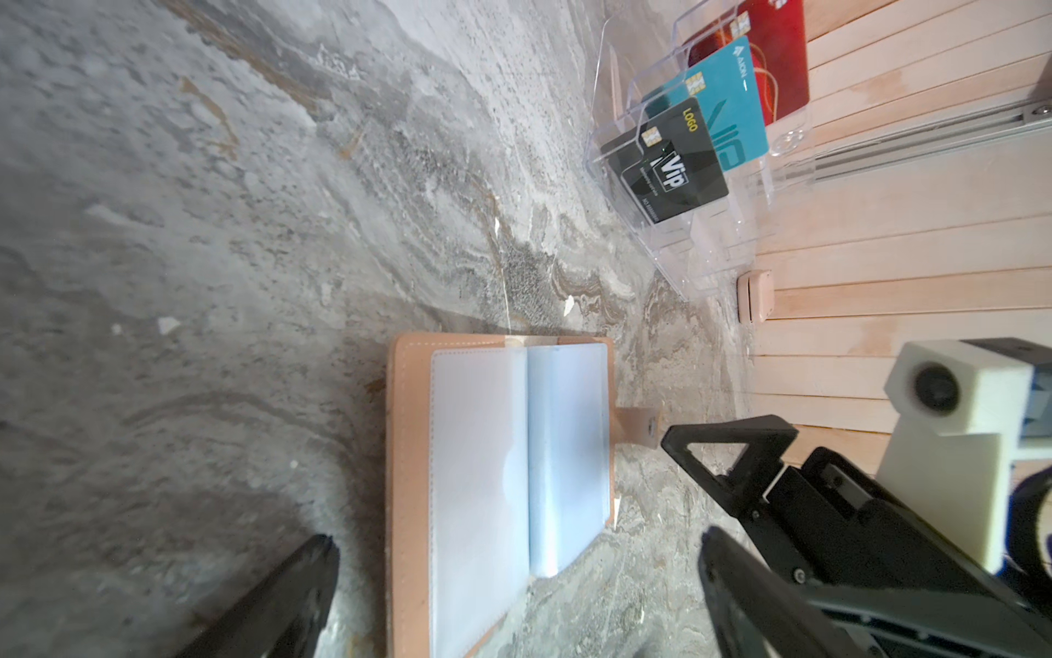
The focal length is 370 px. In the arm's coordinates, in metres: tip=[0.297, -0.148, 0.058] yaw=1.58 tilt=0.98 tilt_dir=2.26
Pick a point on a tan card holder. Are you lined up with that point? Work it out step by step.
Tan card holder: at (478, 484)
Spot straight below the gripper: (446, 517)
Error right in the picture ≈ 0.015 m
Error up in the picture ≈ 0.006 m
Picture right, in the arm's axes = (cos(yaw), sin(yaw)) = (cos(1.58), sin(1.58)) = (-0.009, 1.000)
Picture up, in the arm's axes = (-sin(yaw), cos(yaw)) = (-1.000, -0.009)
Move = error right * picture right + error up * picture up = 0.015 * (-0.009, 1.000) + 0.006 * (-1.000, -0.009) = (-0.006, 0.015) m
New position = tip + move = (0.297, -0.148) + (-0.006, 0.015) = (0.291, -0.133) m
Distance to move = sqrt((-0.006)^2 + 0.015^2) = 0.016 m
Lined up (within 0.02 m)? 0.016 < 0.02, so yes
